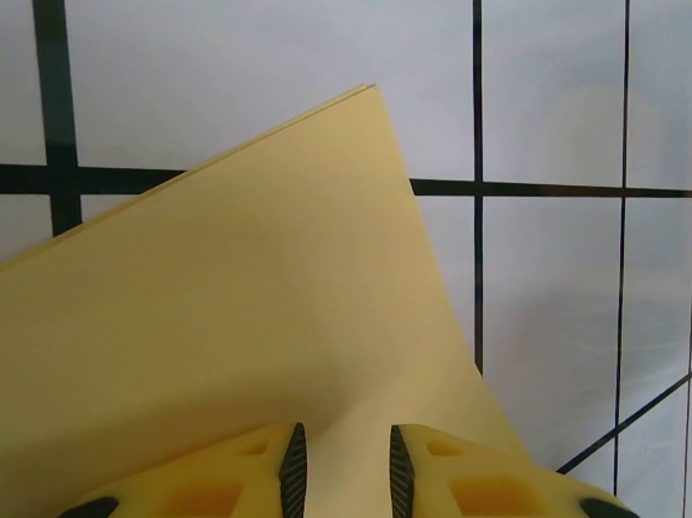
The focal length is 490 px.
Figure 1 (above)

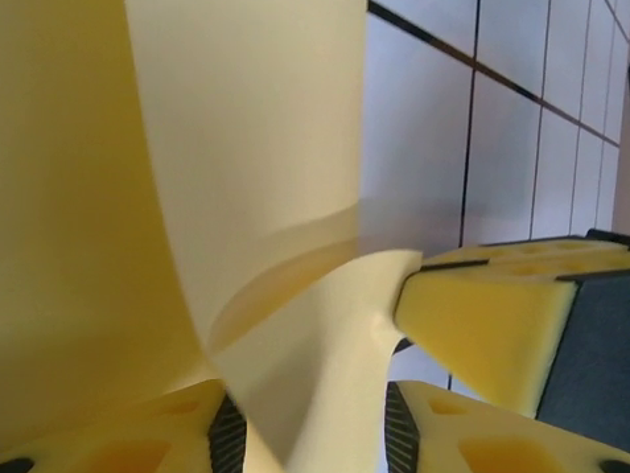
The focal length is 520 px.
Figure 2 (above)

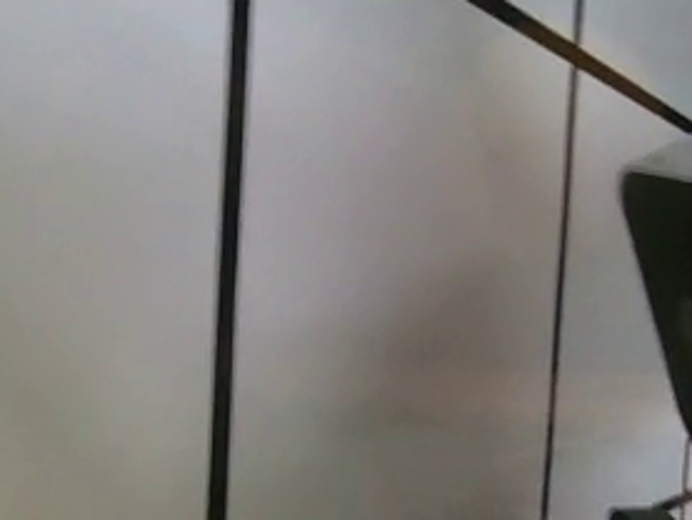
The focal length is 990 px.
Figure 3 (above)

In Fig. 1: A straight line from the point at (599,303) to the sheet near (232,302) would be 15.5 cm long.
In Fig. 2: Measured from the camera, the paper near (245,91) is 10.5 cm away.
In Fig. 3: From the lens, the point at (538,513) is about 19.4 cm away.
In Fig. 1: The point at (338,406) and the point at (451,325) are 4.0 cm apart.
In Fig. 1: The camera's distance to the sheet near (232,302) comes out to 8.7 cm.
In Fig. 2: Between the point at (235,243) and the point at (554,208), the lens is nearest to the point at (235,243).
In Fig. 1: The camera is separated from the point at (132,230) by 7.5 cm.
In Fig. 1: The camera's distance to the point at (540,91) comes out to 15.2 cm.
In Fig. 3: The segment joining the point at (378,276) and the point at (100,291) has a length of 5.3 cm.
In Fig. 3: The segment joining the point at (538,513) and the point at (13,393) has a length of 13.0 cm.
